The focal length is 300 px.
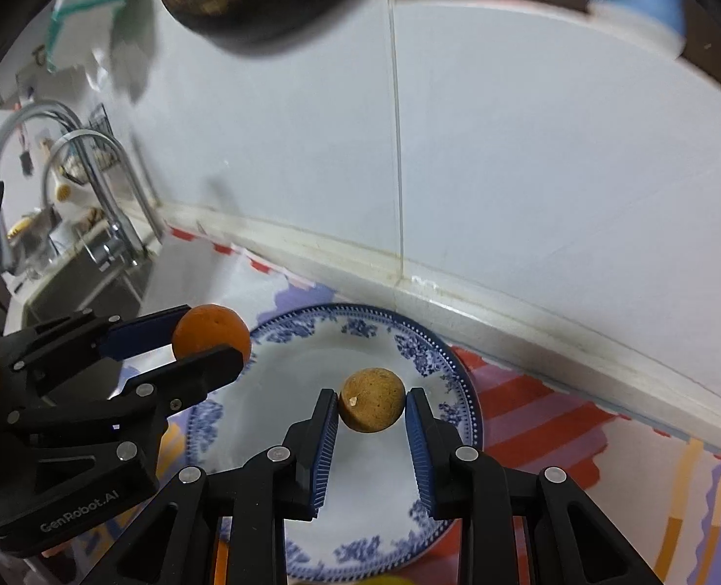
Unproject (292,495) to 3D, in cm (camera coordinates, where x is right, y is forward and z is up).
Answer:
(-1.8, 6.1, -5.0)

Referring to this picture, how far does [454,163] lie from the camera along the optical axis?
15.5 cm

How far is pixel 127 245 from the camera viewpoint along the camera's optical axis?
41.4 cm

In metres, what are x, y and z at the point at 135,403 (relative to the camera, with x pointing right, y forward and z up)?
(-0.075, 0.074, -0.035)

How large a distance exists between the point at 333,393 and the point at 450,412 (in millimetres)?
115

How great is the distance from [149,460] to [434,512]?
7.9cm

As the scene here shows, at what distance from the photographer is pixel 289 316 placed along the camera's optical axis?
0.26 m

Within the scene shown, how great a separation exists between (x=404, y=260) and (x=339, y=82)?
0.458 feet

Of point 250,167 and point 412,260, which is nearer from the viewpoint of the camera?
point 412,260

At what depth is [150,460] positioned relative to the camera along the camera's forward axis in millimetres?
60

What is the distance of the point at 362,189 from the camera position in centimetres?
20.7

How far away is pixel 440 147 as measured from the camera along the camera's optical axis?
0.15 metres

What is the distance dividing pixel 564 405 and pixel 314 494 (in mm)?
204

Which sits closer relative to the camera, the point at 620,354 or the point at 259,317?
the point at 620,354

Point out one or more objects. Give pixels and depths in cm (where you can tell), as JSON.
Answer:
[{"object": "small brownish-tan round fruit", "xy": [372, 401], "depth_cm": 10.5}, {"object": "patterned cloth", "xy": [537, 419], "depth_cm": 17.8}, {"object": "sink faucet", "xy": [98, 175]}]

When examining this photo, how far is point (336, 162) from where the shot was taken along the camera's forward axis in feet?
0.67

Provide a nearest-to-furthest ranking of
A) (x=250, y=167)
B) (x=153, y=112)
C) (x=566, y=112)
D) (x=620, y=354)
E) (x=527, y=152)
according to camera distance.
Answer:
(x=566, y=112), (x=527, y=152), (x=620, y=354), (x=250, y=167), (x=153, y=112)

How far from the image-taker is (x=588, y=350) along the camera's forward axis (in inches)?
6.58
